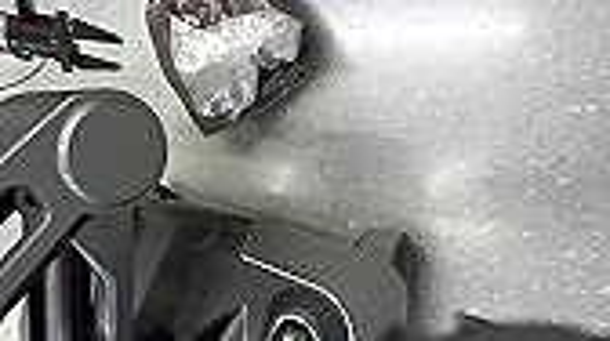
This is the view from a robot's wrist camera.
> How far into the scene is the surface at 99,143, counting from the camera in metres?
~0.276 metres
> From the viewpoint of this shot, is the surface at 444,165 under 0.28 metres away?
no
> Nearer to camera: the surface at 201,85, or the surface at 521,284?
the surface at 521,284
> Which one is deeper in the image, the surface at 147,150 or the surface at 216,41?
the surface at 216,41
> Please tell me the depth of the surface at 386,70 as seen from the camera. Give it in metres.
~0.567 metres
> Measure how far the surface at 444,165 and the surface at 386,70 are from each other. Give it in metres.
~0.189 metres
